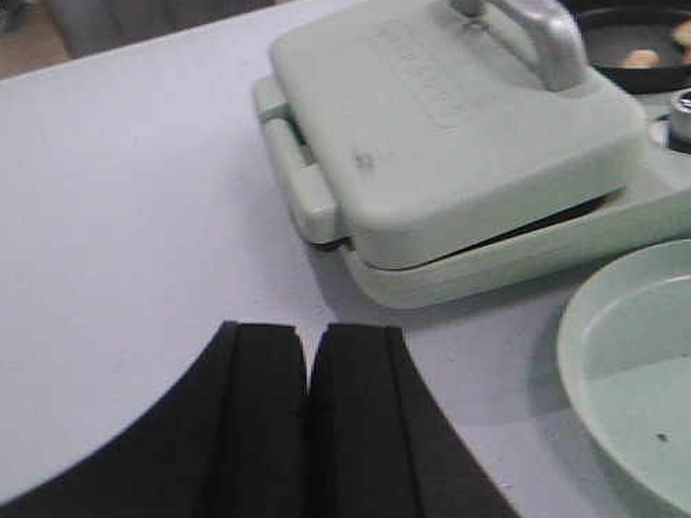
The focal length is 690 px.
1. What's the 3D distance point [500, 194] to point [369, 399]?
A: 11 inches
B: 6 inches
C: 19 inches
D: 3 inches
A
2. Say the depth of point [244, 363].
A: 4 inches
B: 8 inches
A
3. what depth is point [369, 399] at
A: 2 inches
B: 6 inches
C: 4 inches
C
4. what is distance between point [610, 142] and point [244, 363]
A: 12 inches
B: 19 inches
C: 7 inches
A
5. what is distance between point [314, 166] and point [625, 148]
A: 4 inches
B: 1 inch
C: 2 inches
D: 7 inches
D
